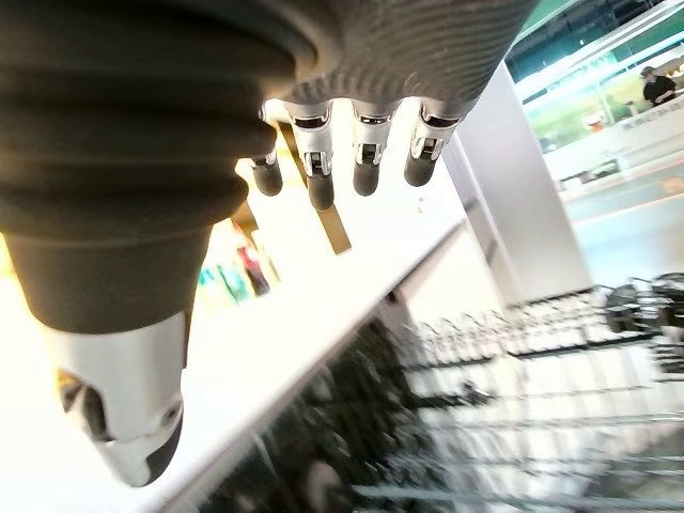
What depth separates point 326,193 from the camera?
0.623 ft

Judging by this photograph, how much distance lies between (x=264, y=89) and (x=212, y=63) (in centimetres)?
1.2

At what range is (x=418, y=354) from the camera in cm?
57.6

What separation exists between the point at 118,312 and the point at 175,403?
0.029 m

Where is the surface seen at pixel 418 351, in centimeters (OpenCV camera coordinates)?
(15.7, 13.3, 57.4)

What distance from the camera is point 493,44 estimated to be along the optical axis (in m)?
0.076

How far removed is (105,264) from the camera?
0.056m

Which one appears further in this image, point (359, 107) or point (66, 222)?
point (359, 107)

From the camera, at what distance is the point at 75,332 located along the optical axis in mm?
60

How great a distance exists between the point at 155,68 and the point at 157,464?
0.085m

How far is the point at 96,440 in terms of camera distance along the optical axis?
71 millimetres

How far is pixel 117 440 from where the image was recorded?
7.3 cm

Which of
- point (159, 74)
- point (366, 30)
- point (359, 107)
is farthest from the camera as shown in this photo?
point (359, 107)

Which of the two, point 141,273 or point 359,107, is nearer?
point 141,273

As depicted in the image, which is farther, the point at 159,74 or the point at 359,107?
the point at 359,107

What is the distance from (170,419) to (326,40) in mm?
86

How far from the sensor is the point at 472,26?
6.9 centimetres

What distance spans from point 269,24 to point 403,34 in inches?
1.31

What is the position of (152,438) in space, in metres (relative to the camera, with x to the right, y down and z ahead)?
(-0.039, 0.038, 0.077)

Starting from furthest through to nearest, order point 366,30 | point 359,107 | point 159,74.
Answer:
point 359,107
point 366,30
point 159,74

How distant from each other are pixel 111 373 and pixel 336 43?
7.8cm

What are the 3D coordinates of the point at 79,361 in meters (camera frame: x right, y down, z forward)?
(-0.046, 0.016, 0.063)

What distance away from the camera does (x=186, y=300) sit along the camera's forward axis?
70 mm
